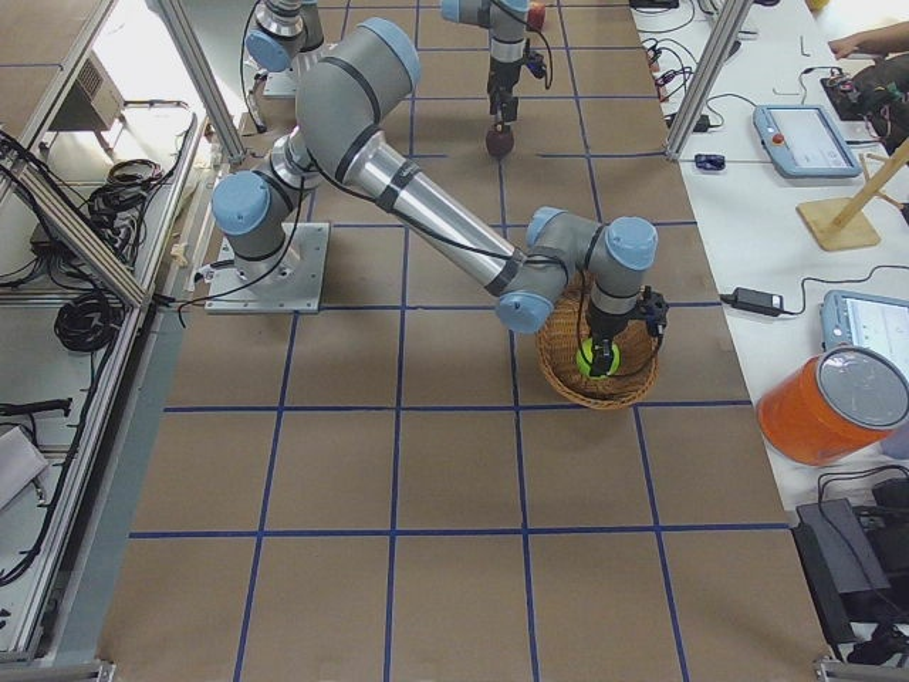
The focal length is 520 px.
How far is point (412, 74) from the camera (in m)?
0.784
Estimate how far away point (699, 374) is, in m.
1.093
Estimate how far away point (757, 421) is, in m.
1.074
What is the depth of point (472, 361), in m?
1.116
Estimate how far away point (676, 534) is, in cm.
93.9
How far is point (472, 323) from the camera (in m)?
1.163
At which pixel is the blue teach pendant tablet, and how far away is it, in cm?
(801, 142), 152.0 cm
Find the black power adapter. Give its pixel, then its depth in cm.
(747, 300), 125.4 cm
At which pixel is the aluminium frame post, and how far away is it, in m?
(729, 30), 1.098 m
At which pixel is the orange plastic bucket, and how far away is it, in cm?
(834, 404), 92.0 cm
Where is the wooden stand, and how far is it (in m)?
(837, 225), 1.371 m
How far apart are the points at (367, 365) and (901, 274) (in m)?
1.335
